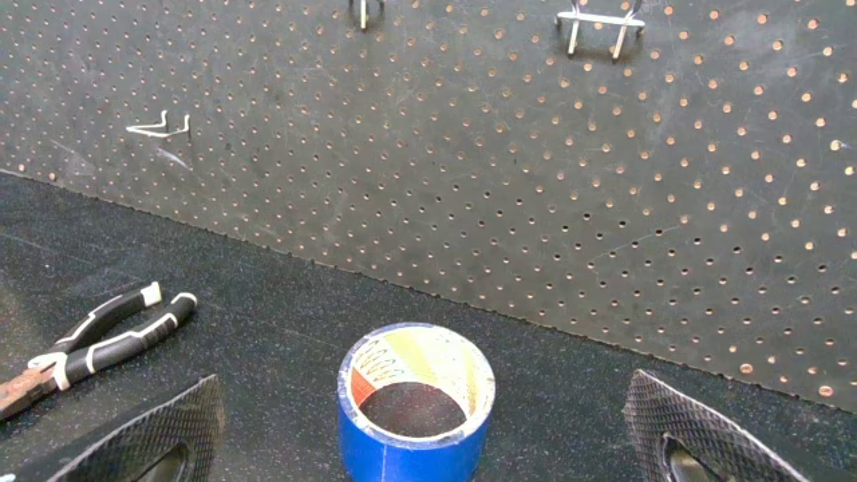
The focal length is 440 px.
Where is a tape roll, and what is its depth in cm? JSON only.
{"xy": [415, 372], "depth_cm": 30.3}
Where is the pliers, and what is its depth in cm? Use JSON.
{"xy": [75, 356], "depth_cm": 28.1}
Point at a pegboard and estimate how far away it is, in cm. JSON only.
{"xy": [608, 198], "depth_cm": 32.4}
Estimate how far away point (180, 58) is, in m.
0.40
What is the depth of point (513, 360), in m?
0.34
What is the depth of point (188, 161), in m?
0.44
